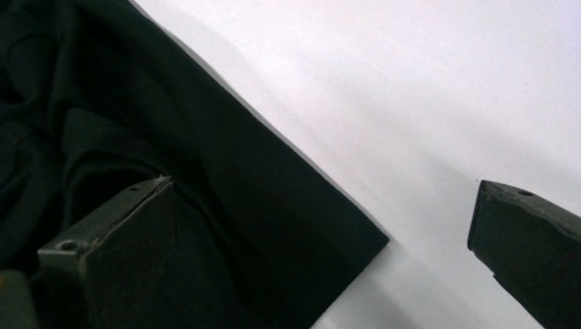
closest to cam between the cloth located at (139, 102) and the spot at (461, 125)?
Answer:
The spot at (461, 125)
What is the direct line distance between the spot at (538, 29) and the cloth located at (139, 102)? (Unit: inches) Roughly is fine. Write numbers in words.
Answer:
Nine inches
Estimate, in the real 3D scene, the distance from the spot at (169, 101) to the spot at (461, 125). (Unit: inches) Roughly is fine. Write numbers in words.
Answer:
Six inches
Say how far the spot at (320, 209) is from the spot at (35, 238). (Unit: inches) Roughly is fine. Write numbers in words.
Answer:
Five inches
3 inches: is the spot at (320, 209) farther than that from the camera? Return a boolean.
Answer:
True
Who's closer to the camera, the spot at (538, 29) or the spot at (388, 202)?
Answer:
The spot at (388, 202)
